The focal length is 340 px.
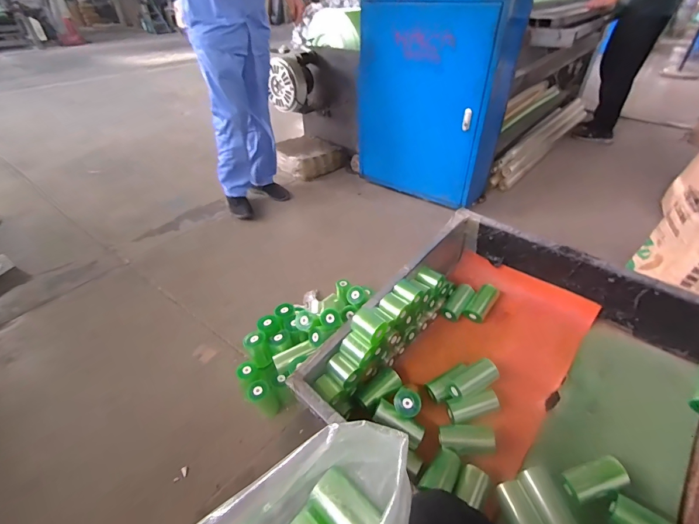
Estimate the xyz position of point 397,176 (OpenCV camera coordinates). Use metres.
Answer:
(0.253, -0.446, 1.803)

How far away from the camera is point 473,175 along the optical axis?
1.566 metres

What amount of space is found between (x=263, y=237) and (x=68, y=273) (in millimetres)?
817

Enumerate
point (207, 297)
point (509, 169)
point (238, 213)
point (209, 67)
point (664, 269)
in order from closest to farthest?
point (664, 269) < point (207, 297) < point (209, 67) < point (238, 213) < point (509, 169)

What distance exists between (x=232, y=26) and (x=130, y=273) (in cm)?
105.7

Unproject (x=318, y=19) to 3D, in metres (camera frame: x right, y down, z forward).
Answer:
(-0.192, -1.517, 2.146)

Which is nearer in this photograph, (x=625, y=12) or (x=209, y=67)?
(x=209, y=67)

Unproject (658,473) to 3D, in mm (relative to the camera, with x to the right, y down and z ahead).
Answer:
(671, 460, 746)

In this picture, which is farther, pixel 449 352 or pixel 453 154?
pixel 453 154

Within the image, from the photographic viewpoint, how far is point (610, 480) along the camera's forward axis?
0.704m

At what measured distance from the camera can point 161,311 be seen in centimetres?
120.0

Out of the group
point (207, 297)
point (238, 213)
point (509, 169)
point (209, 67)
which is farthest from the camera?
point (509, 169)

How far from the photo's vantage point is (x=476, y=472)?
2.455ft

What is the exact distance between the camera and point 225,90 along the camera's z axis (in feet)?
4.870

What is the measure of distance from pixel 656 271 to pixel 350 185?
1.363 m

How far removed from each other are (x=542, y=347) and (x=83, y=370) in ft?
4.368

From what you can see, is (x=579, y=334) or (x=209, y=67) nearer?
(x=579, y=334)

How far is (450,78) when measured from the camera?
1.407m

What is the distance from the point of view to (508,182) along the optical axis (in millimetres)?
1880

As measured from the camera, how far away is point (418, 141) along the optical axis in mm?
1641

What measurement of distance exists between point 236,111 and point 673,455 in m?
1.831

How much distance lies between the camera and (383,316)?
0.858 meters

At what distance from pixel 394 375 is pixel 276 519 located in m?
0.502
